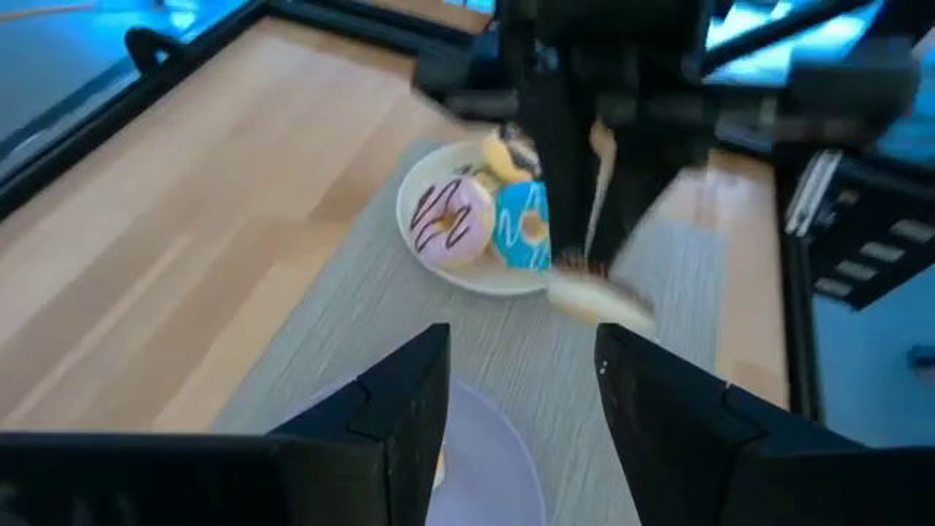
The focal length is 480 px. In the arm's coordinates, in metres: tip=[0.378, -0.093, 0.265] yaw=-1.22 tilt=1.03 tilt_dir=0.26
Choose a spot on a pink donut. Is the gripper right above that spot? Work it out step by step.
Pink donut: pixel (449, 221)
Where the gripper would land: below the picture
Gap right in the picture ≈ 0.000 m
Gap up in the picture ≈ 0.247 m
Picture right, in the arm's axes = (cos(yaw), sin(yaw)) = (cos(-1.22), sin(-1.22)) = (0.344, -0.939)
Picture up, in the arm's axes = (-sin(yaw), cos(yaw)) = (0.939, 0.344)
Move = gap right × picture right + gap up × picture up = 0.000 × (0.344, -0.939) + 0.247 × (0.939, 0.344) = (0.232, 0.085) m
New position = tip + move = (0.378, -0.093) + (0.232, 0.085) = (0.610, -0.008) m
Length of the move = √(0.232² + 0.085²) = 0.247 m
Lined up (within 0.02 m)? 0.247 ≥ 0.02, so no
